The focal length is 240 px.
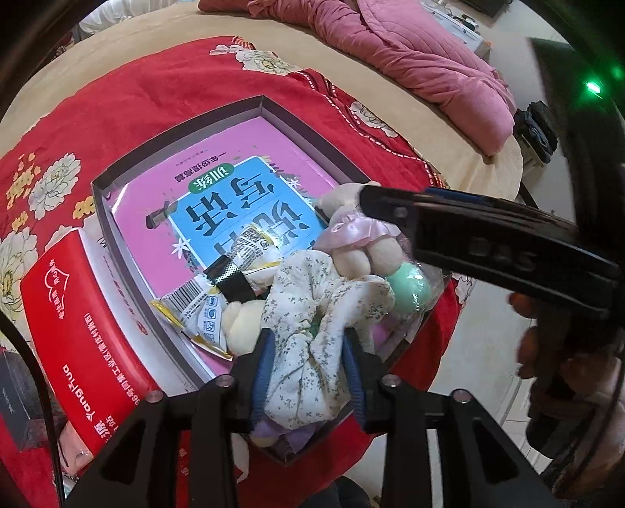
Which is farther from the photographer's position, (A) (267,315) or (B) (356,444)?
(B) (356,444)

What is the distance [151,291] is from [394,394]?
190 millimetres

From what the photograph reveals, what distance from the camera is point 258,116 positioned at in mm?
252

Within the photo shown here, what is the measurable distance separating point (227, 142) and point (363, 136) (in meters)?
0.180

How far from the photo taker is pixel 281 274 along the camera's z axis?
0.148 m

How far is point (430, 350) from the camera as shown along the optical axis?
0.717ft

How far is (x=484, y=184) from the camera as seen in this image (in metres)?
0.351

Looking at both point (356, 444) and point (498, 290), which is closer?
point (356, 444)

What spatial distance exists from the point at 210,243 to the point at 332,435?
0.634 ft

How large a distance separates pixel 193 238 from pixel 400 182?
24.6 centimetres

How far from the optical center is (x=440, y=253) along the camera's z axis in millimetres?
69

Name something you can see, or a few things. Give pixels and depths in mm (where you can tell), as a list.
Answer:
- carton (78,313)
- snack packet (203,309): 144 mm
- box (117,219): 172 mm
- crumpled white floral cloth (313,313): 136 mm

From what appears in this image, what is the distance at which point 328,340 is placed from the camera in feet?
0.386

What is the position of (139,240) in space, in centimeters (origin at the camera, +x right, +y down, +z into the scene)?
(-15.5, -2.9, 17.6)

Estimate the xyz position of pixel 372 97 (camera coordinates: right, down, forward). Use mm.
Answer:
(116, -330, 351)

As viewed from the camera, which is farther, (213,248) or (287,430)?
(213,248)

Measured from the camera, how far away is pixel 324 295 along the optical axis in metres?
0.145

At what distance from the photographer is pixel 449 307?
238mm
